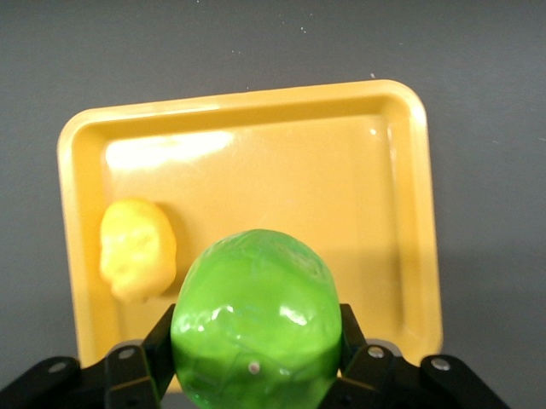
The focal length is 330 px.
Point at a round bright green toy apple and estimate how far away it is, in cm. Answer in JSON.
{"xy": [257, 324], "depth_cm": 11.2}
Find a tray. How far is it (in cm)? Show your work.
Position in the image: (321, 164)
Opposite edges: (67, 247), (432, 219)
Apparent span = √((432 − 67)² + (247 − 219)²) = 366 px
Actual span ≈ 32.7 cm
Distance from the camera = focal length × actual span / apparent span = 330 × 32.7 / 366 = 29.5 cm
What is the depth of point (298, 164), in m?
0.318
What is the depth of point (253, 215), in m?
0.320
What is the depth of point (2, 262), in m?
0.330
